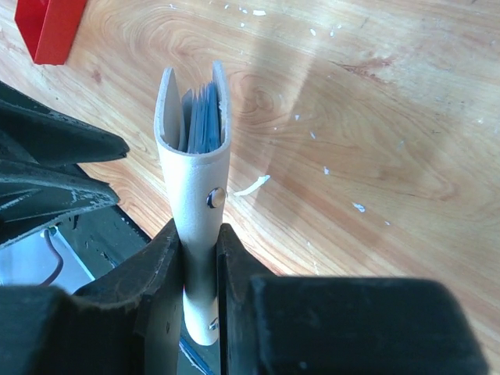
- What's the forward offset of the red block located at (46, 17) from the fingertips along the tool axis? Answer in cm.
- 23.8 cm along the approach axis.
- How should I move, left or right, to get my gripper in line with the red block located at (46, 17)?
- I'm going with left.
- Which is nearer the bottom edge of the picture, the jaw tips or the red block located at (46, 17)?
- The jaw tips are closer to the bottom edge than the red block located at (46, 17).
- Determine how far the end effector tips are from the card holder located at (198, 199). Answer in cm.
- The gap is 5.3 cm.
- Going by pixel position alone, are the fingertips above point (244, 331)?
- Yes.
